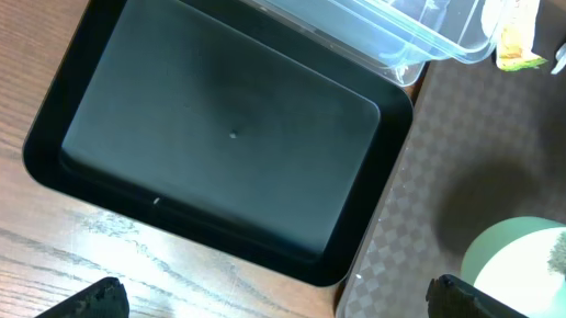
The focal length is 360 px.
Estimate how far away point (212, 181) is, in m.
0.317
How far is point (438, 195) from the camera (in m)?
0.366
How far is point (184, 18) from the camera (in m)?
0.304
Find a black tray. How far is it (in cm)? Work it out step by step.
Location: (215, 129)
Endpoints: (65, 57), (380, 192)
Size in pixels = sqrt((380 - 65)^2 + (192 - 57)^2) = 343 px
Actual size ≈ 28.9 cm
Distance from the camera = focal length * actual size / size in pixels = 360 * 28.9 / 343 = 30.3 cm
